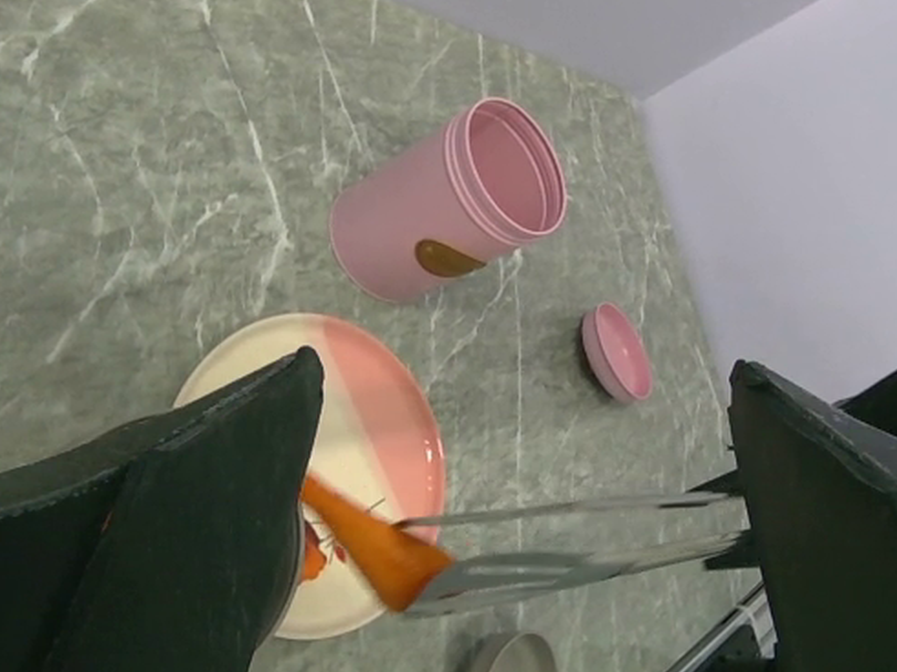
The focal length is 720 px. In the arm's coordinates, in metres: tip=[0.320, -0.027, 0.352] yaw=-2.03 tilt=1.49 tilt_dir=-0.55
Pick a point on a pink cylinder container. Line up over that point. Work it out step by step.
Pink cylinder container: pixel (448, 201)
Going straight down, the gripper lands at: (26, 573)
Offset right in the picture ≈ 0.133 m
Offset up in the picture ≈ 0.243 m
Picture right, in the arm's axes = (cos(yaw), sin(yaw)) = (cos(-2.03), sin(-2.03)) = (-0.443, -0.896)
Picture up, in the arm's axes = (-sin(yaw), cos(yaw)) = (0.896, -0.443)
Move = offset right × picture right + offset up × picture up = 0.133 × (-0.443, -0.896) + 0.243 × (0.896, -0.443) = (0.159, -0.227) m
Goal = tip + move = (0.320, -0.027) + (0.159, -0.227) = (0.479, -0.254) m
Length of the move = √(0.159² + (-0.227)²) = 0.277 m
Already lined up (within 0.02 m)? 0.277 ≥ 0.02, so no
